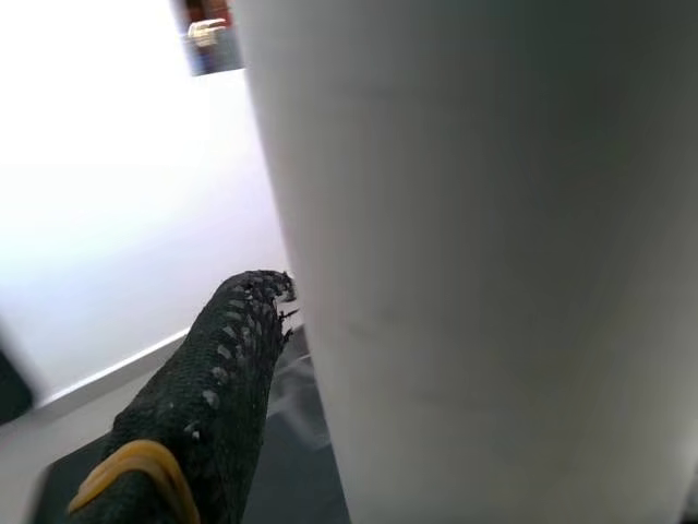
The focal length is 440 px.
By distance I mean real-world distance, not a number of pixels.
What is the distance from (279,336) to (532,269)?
48 millimetres

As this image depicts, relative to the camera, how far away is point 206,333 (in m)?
0.070

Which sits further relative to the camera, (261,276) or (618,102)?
(261,276)

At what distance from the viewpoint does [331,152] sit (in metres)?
0.046

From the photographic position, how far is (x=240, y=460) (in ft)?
0.198

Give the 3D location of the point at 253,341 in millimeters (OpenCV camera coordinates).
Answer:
(-16, 14, 73)

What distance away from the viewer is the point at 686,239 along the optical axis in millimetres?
63

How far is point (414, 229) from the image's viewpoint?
0.165ft

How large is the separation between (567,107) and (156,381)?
0.060 m

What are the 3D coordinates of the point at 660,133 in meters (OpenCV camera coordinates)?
(0.030, -0.012, 0.042)

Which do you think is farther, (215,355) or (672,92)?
(215,355)

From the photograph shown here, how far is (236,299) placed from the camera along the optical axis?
0.081 metres

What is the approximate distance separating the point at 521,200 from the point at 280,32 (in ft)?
0.101

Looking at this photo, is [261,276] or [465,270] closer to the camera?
[465,270]

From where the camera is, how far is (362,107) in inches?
1.79

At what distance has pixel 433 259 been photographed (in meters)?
0.051

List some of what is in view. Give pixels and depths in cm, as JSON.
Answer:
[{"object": "leg", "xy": [491, 262], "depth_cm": 4.9}]
